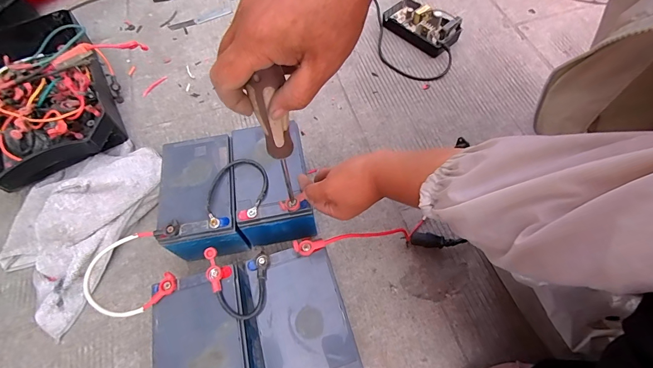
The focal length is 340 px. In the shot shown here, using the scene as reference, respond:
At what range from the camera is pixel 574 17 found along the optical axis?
2.328ft

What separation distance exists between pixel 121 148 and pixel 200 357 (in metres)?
0.418

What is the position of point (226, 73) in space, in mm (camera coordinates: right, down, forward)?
(-69, -76, 233)

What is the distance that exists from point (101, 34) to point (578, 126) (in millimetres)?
907

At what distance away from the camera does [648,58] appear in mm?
221

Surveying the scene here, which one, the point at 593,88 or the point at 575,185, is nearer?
the point at 575,185

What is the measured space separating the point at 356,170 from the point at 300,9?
0.185 metres

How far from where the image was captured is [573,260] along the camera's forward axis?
189 mm

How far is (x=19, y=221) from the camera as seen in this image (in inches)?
21.29

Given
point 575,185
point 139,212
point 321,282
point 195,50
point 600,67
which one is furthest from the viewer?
point 195,50

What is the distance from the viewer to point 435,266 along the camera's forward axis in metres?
0.492

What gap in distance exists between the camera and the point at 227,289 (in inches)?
15.42

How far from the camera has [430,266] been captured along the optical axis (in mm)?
492

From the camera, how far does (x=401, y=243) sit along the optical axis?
1.661 feet

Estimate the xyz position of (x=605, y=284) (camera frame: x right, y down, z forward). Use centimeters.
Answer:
(14.3, 5.1, 17.2)

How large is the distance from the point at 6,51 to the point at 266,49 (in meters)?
0.777

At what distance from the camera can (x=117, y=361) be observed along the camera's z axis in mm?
454

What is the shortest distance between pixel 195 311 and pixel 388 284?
258 mm

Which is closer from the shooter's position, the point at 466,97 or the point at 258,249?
the point at 258,249

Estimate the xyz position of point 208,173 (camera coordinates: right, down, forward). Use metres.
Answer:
(-0.164, -0.015, 0.468)

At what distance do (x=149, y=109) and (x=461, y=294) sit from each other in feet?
2.084

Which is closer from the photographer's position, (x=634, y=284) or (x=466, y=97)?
(x=634, y=284)

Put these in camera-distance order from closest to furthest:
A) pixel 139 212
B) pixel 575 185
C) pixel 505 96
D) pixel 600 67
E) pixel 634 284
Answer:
1. pixel 634 284
2. pixel 575 185
3. pixel 600 67
4. pixel 139 212
5. pixel 505 96
